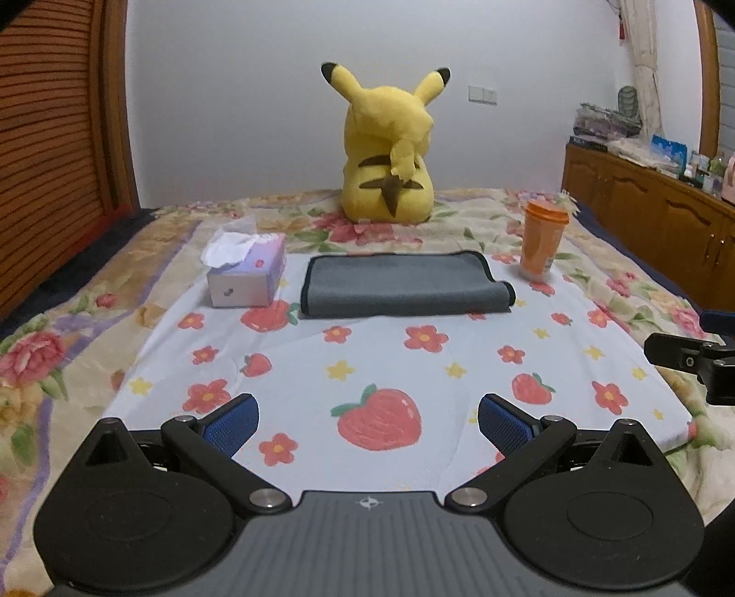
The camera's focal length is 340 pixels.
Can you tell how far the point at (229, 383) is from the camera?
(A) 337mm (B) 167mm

A

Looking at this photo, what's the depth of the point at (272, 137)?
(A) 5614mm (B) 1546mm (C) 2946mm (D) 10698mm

B

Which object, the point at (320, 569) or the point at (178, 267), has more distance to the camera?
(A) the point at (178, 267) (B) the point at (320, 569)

A

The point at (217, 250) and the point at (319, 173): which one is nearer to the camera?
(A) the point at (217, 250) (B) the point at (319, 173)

A

